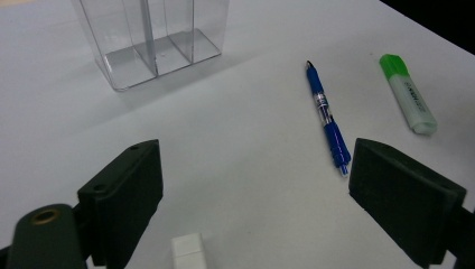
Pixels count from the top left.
Question: Is the breadth of the green highlighter smaller than 1 cm? Write 1 for yes and 0 for no.
Answer: 0

Question: How far away from the viewer does the green highlighter sit? Tell me briefly.
Answer: Somewhere near 27.6 cm.

